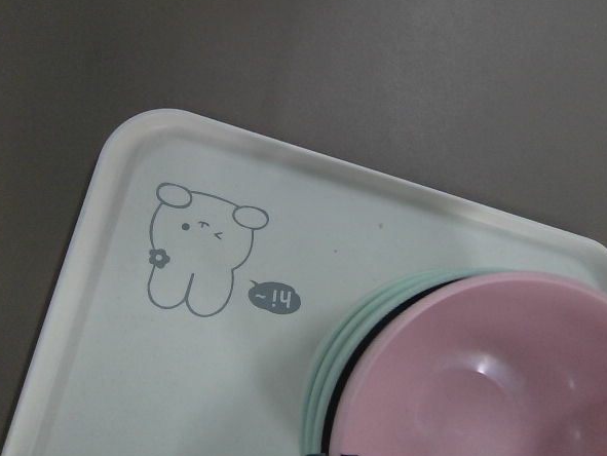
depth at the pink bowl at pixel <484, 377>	218 millimeters
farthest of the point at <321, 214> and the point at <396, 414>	The point at <321, 214>
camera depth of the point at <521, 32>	299 millimeters
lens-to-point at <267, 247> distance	252 millimeters
